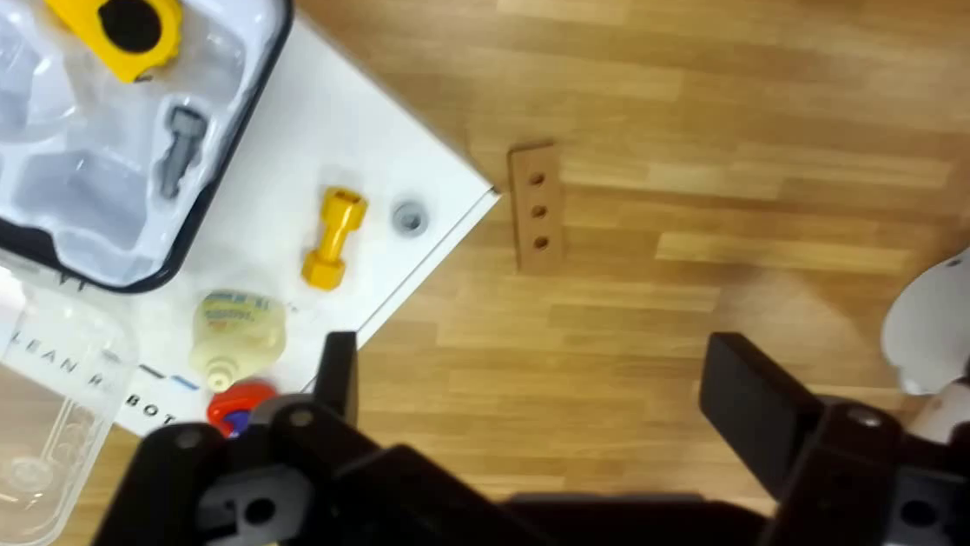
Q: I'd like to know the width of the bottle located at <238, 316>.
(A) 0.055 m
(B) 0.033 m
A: A
